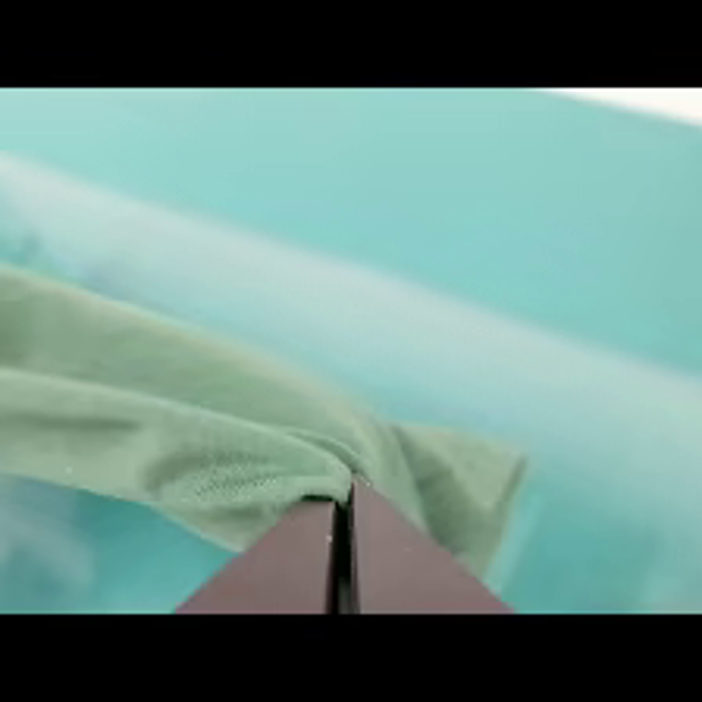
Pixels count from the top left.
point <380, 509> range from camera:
144 mm
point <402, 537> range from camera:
129 mm
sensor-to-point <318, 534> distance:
133 mm
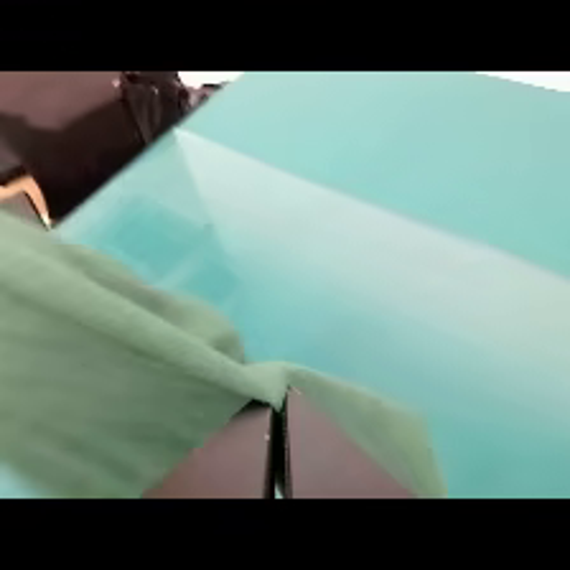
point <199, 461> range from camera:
118 mm
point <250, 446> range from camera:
126 mm
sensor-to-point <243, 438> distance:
129 mm
